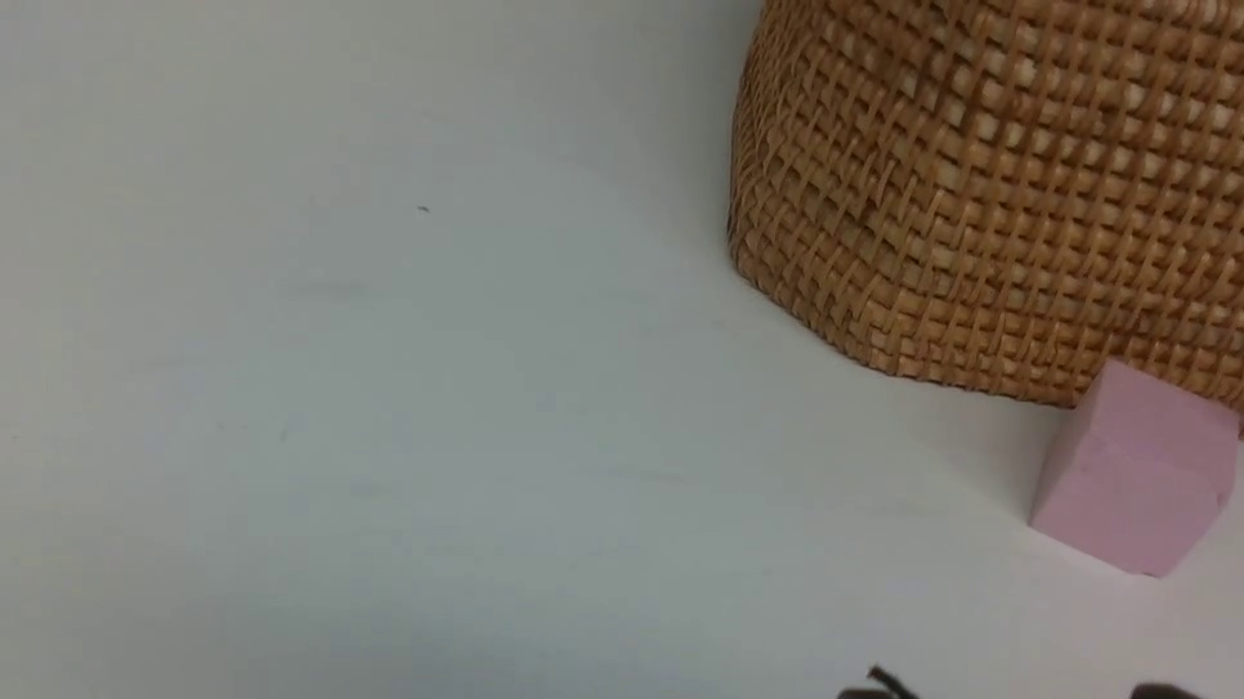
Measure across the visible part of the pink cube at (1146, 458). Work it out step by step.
Real span ≈ 4.6 cm
Opposite edges: (1101, 558), (1178, 388)
Apparent span = √((1178 − 1101)² + (558 − 388)²) = 187 px
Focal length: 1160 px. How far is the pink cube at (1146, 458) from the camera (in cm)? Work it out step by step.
Distance = focal length × real span ÷ apparent span = 1160 × 4.6 ÷ 187 = 28.5 cm
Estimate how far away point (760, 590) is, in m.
0.270
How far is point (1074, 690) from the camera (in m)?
0.265
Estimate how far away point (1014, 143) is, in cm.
28.3
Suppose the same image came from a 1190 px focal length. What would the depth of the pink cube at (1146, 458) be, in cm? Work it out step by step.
Distance = focal length × real span ÷ apparent span = 1190 × 4.6 ÷ 187 = 29.3 cm
